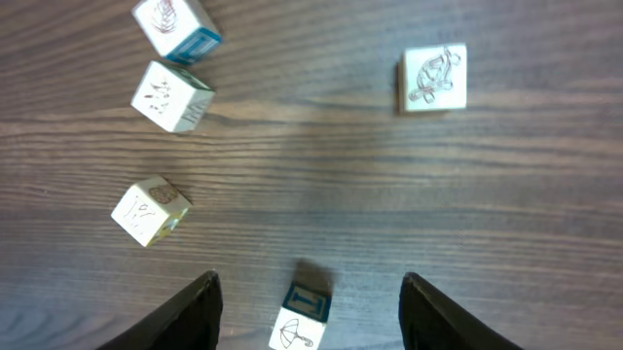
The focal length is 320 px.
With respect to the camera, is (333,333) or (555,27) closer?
(555,27)

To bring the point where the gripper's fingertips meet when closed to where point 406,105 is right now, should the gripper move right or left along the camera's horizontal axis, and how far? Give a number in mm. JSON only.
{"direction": "right", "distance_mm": 50}

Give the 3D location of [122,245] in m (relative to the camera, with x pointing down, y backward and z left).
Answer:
(0.055, -0.239, 0.142)

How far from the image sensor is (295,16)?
189mm

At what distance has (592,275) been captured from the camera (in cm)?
18.4

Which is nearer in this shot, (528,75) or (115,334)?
(528,75)

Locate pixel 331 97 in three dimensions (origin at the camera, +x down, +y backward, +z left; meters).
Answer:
(-0.047, -0.193, -0.014)

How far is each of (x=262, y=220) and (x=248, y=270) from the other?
40 mm

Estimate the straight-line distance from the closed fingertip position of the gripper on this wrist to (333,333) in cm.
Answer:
14.9

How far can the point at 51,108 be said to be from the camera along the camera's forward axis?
230 mm

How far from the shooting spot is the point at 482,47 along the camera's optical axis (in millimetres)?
175

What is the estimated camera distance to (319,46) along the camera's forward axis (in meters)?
0.190

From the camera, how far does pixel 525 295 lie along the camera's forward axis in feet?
0.633

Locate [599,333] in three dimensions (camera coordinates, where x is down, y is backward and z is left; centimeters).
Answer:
(9.7, -18.9, -17.5)

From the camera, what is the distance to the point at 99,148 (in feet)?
0.750

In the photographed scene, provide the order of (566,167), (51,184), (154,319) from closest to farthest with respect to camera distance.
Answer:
(154,319)
(566,167)
(51,184)

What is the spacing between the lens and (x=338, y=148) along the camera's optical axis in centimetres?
19.8

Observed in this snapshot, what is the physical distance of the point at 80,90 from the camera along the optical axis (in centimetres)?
22.4

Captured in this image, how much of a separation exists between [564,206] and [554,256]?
31 millimetres

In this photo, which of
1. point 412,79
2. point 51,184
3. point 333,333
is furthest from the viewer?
point 51,184

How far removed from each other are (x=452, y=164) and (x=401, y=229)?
0.165 ft

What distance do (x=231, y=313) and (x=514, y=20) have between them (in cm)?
25.9

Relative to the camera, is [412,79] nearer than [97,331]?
Yes

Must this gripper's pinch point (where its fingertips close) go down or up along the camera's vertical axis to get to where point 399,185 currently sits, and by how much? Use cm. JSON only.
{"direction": "up", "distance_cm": 2.8}

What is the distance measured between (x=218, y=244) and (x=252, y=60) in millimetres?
127

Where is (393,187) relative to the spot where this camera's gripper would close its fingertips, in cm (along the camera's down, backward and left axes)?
(-2.7, -10.1, -5.3)

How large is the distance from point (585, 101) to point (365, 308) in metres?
0.178
